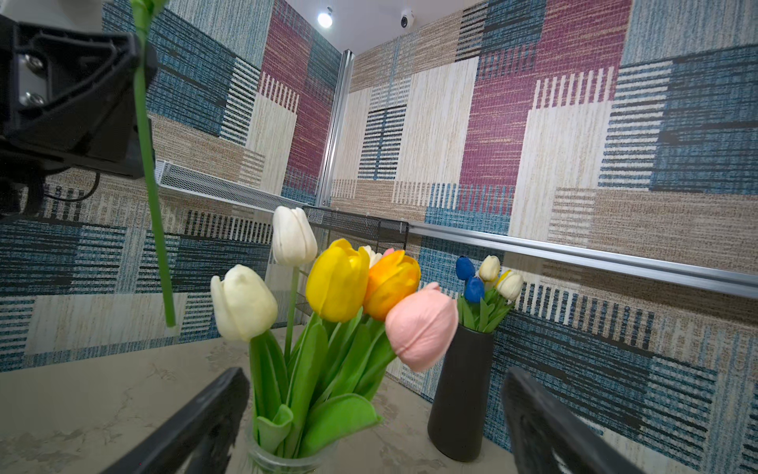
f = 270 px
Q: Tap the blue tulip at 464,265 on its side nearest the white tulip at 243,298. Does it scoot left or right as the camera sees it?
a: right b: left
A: a
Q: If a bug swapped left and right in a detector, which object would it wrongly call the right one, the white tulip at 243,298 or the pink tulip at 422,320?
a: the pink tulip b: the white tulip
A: b
